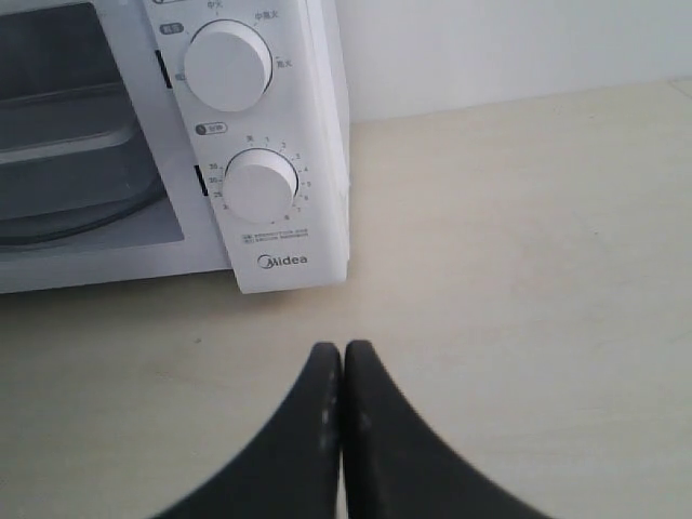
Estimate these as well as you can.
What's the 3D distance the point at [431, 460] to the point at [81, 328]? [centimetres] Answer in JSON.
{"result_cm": 40.9}
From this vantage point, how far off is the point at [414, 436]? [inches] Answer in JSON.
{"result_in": 3.1}
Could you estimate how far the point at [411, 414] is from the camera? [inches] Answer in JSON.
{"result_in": 3.4}
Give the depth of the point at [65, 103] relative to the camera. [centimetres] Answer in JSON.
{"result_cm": 51.4}
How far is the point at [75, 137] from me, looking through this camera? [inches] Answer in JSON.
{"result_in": 16.8}
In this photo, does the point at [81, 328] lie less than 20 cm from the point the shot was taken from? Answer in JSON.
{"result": false}
